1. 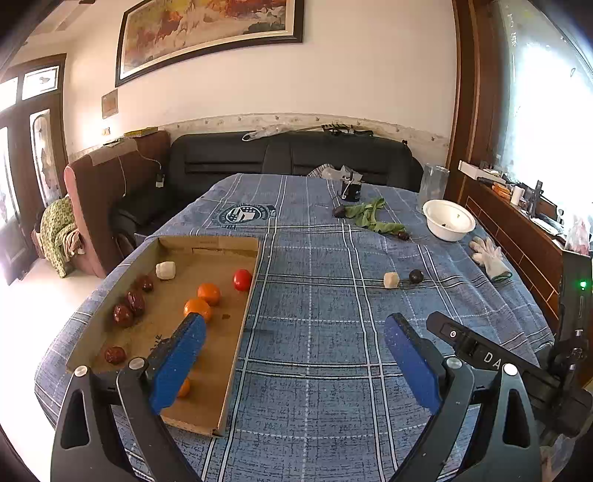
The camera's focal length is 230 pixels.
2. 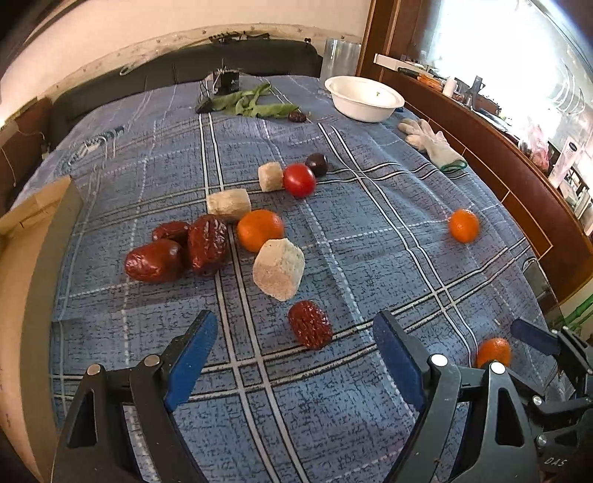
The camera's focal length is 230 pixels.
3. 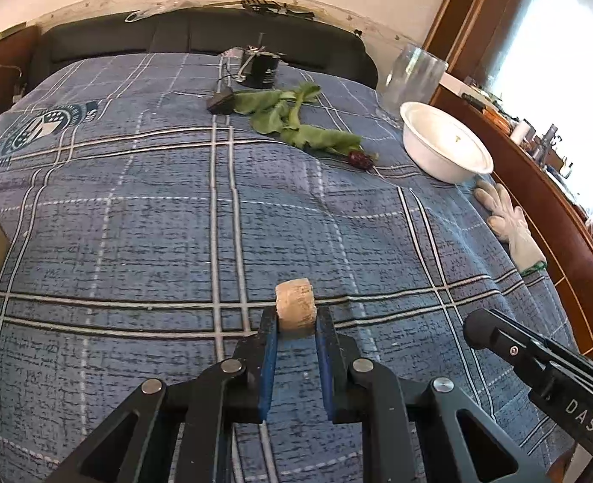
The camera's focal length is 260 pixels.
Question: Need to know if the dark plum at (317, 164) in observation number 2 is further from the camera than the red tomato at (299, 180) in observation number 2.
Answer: yep

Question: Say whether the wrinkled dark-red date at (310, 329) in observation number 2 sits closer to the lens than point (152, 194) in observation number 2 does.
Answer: yep

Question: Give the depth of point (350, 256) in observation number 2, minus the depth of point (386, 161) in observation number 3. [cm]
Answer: -11.1 cm

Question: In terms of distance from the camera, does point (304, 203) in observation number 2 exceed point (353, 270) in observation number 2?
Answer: yep

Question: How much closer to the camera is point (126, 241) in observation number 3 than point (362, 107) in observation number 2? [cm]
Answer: 18.0 cm

